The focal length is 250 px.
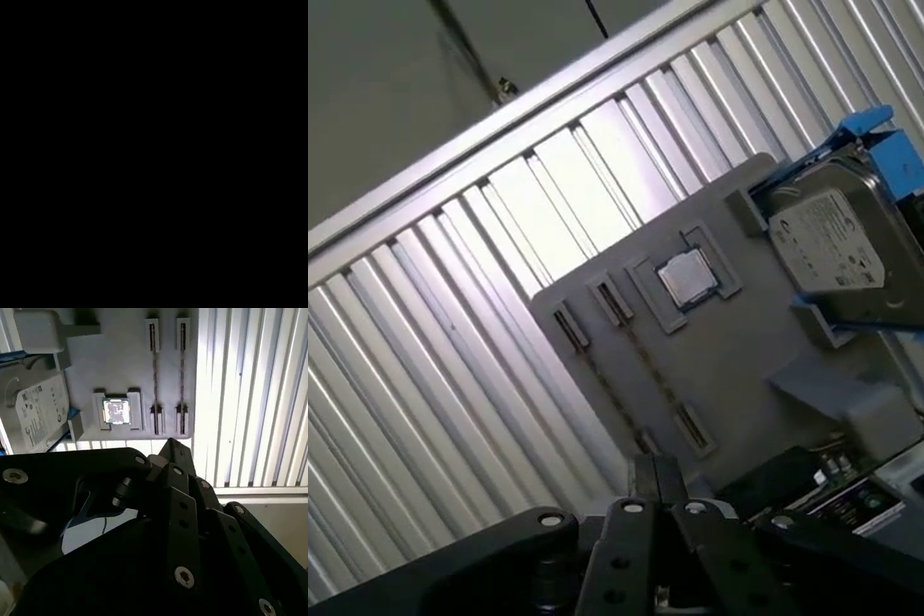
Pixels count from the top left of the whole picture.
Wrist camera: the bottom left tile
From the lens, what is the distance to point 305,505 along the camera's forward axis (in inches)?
17.41

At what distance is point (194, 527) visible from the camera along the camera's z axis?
0.083 meters

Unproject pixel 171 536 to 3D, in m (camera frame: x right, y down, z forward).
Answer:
(0.005, 0.021, 0.073)

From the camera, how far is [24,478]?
0.251 feet

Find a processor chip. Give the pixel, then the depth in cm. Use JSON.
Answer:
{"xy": [115, 412], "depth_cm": 34.9}

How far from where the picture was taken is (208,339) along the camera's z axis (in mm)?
315

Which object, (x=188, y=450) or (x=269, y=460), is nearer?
(x=188, y=450)

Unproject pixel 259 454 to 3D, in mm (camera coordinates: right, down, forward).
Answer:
(165, -12, 388)

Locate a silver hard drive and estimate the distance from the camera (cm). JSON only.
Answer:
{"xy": [32, 417], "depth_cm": 26.8}

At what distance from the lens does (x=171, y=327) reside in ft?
0.997

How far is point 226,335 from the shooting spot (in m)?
0.311

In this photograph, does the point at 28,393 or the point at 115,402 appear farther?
the point at 115,402

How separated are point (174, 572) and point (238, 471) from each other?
0.371 metres

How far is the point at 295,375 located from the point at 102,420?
27.0cm

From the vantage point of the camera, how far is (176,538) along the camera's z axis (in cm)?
7.4

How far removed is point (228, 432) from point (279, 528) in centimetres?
24.0

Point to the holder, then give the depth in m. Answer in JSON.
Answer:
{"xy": [122, 359], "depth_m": 0.326}

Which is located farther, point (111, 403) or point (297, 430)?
point (297, 430)

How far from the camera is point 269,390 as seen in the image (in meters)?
0.340

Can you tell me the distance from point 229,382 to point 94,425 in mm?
198
